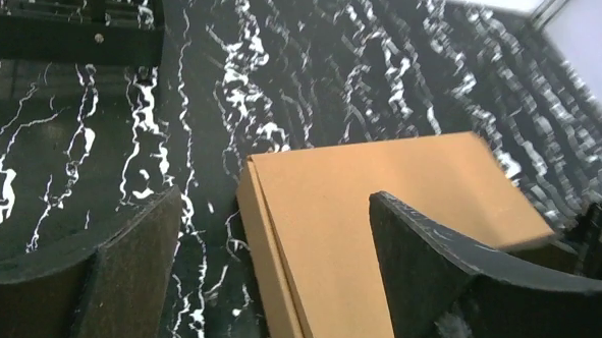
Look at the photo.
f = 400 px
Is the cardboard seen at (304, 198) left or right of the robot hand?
right
